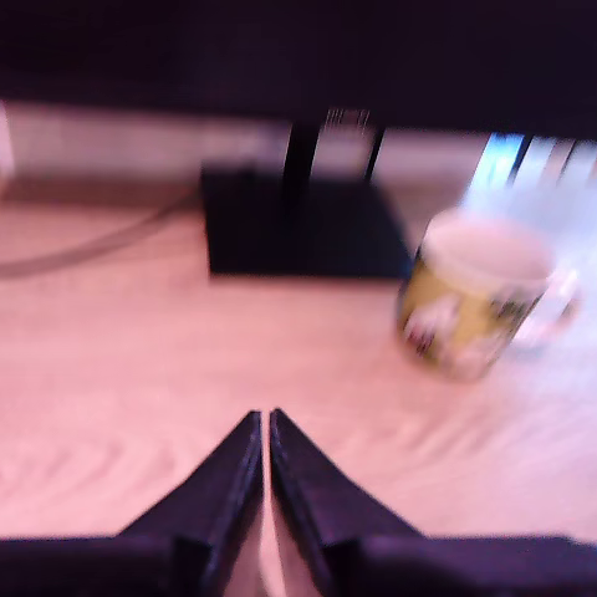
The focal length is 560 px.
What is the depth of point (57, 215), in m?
0.48
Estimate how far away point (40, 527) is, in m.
0.27
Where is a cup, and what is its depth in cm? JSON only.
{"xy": [452, 330], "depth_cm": 36.3}
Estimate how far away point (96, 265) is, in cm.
43.4
